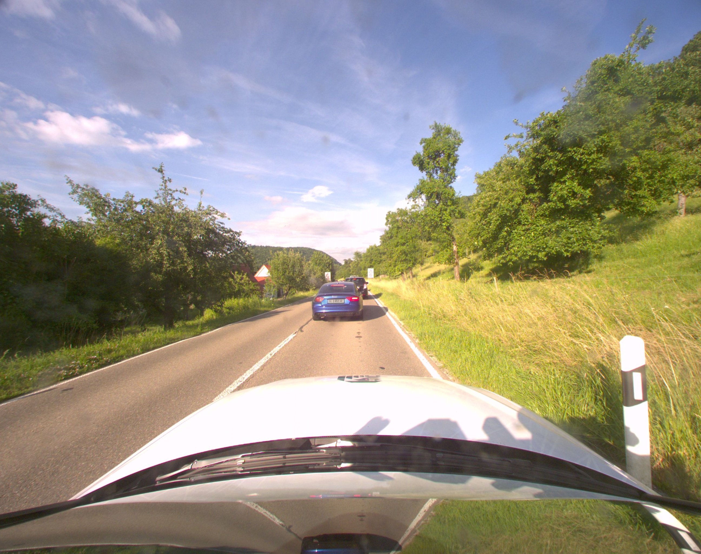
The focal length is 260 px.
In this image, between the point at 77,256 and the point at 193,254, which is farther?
the point at 193,254

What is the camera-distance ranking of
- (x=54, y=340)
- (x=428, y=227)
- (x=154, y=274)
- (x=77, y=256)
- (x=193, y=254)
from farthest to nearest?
1. (x=428, y=227)
2. (x=193, y=254)
3. (x=154, y=274)
4. (x=77, y=256)
5. (x=54, y=340)

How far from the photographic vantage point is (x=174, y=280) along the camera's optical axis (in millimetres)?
12546

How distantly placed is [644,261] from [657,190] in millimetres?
2823

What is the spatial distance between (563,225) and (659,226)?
18.4ft

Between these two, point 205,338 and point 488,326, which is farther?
point 205,338

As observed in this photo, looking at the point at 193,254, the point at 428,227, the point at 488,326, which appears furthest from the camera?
the point at 428,227

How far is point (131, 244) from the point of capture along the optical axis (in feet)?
42.7

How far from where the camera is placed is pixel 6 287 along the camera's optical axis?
18.6ft

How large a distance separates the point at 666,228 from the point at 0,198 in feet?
73.3

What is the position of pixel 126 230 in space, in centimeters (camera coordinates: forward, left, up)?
(1157, 1012, 196)

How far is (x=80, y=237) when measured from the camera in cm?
817

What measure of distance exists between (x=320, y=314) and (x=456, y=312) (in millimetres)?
4304

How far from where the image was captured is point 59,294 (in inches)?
256

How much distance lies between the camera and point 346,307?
337 inches

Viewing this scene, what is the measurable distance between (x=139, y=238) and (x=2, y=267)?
20.9 feet

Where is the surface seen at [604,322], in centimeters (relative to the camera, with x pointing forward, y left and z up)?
(401, -381, -71)

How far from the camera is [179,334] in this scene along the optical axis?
7663 millimetres

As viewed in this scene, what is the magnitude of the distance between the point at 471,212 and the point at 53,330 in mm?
14525

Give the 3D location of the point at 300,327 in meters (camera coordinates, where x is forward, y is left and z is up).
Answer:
(8.04, 1.68, -1.59)

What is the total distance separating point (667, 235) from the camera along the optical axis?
33.2ft

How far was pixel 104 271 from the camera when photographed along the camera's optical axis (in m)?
9.36

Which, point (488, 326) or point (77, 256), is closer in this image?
point (488, 326)
